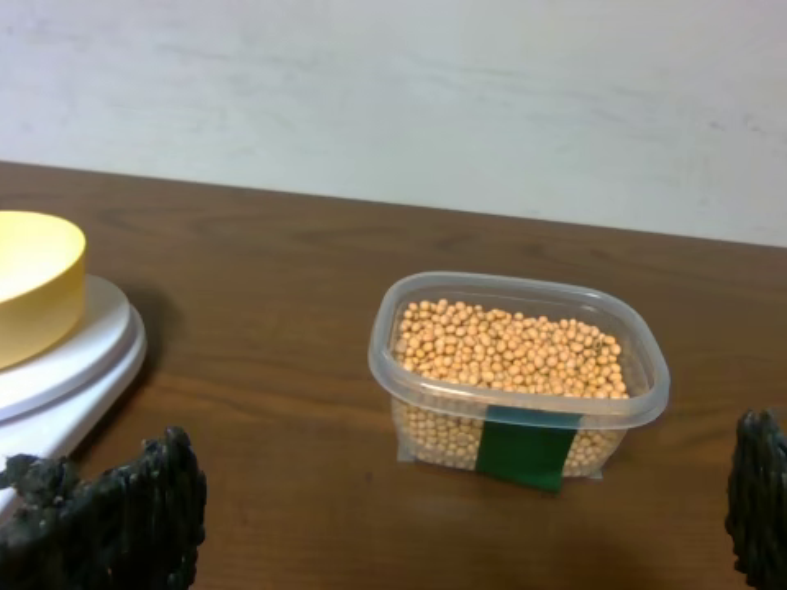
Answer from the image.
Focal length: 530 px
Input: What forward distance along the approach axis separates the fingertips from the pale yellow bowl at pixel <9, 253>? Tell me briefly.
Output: 0.230m forward.
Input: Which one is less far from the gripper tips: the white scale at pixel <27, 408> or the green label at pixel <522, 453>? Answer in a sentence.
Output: The green label is nearest.
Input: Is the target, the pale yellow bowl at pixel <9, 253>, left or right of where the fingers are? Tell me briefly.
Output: Going by the photo, left.
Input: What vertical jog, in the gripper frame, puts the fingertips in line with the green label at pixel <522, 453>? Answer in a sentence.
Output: Move 0.120m down.
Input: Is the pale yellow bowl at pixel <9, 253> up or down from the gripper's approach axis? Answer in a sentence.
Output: Go down.
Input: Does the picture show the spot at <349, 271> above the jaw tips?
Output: Yes.
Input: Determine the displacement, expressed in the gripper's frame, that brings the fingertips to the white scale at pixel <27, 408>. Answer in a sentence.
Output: Shift 0.216m left, 0.092m down and 0.143m forward.
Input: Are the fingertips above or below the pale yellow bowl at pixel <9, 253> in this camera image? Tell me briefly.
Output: The fingertips appear below the pale yellow bowl at pixel <9, 253> in the camera image.
